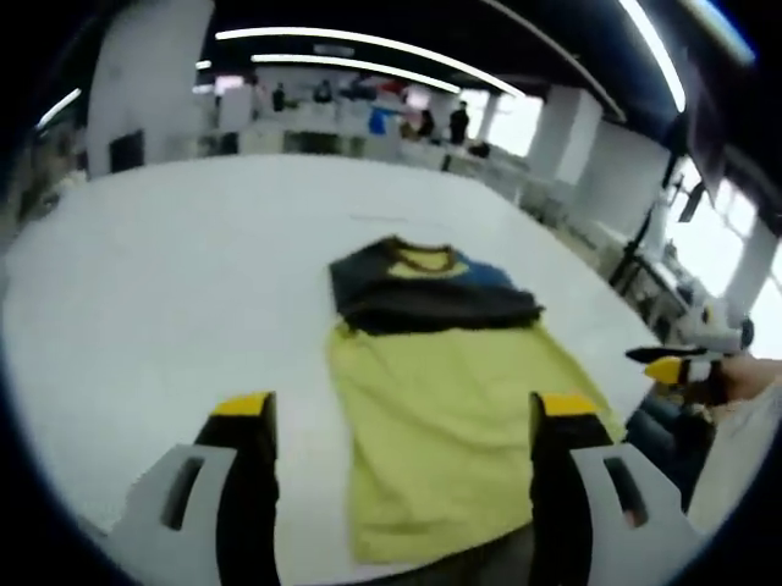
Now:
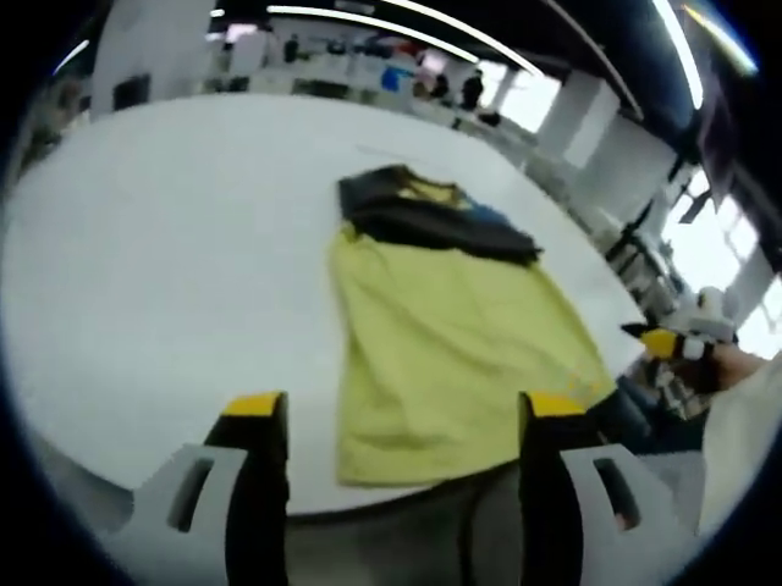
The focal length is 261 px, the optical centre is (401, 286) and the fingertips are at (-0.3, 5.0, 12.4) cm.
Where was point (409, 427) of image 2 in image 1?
[413, 516]
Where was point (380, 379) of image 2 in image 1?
[383, 478]
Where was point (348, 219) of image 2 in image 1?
[342, 314]
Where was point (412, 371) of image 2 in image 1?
[414, 467]
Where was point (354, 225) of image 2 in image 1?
[348, 321]
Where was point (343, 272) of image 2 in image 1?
[342, 376]
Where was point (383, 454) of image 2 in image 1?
[390, 538]
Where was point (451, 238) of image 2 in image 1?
[448, 318]
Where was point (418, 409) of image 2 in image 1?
[420, 500]
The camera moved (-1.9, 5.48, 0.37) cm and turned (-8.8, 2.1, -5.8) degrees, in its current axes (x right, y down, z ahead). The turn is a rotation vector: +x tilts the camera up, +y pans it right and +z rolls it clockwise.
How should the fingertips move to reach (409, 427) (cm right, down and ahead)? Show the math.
Match in image 1: (413, 516)
Lens distortion: too large to triangulate
Estimated depth ≈ 16.0 cm
Right of the camera ≈ 0.6 cm
Down from the camera ≈ 9.8 cm
From the fingertips = (right, down, depth) − fingertips = (0.6, 9.8, 16.0) − (-0.3, 5.0, 12.4) = (0.9, 4.8, 3.6) cm
Between the fingers? no
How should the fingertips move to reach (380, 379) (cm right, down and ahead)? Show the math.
Match in image 1: (383, 478)
Lens distortion: too large to triangulate
Estimated depth ≈ 17.5 cm
Right of the camera ≈ -1.5 cm
Down from the camera ≈ 6.6 cm
From the fingertips = (right, down, depth) − fingertips = (-1.5, 6.6, 17.5) − (-0.3, 5.0, 12.4) = (-1.2, 1.6, 5.1) cm
Between the fingers? no
